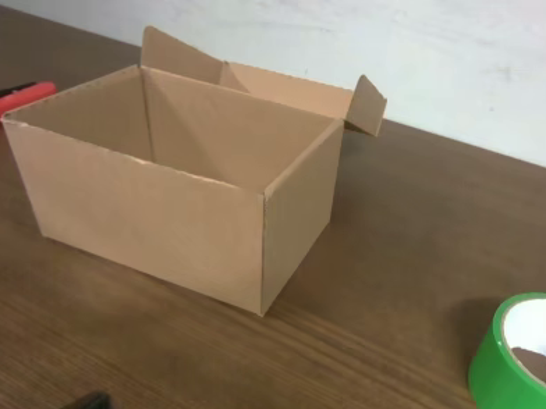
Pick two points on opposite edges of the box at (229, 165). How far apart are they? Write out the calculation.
Physical size ≈ 22.1 cm
Edge pixels: (47, 99), (330, 202)
Size in pixels = √((330 − 47)² + (202 − 99)²) = 301 px
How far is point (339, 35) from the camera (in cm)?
60.8
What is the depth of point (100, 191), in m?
0.299
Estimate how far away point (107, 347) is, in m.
0.284
